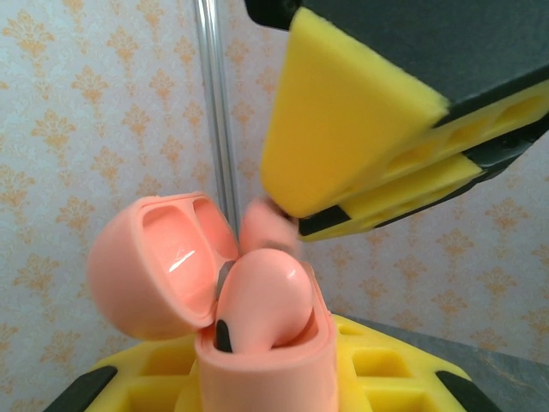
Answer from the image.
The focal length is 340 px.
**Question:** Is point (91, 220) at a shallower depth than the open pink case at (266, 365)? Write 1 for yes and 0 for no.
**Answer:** 0

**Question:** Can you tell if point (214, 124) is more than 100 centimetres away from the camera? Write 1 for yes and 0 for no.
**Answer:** 0

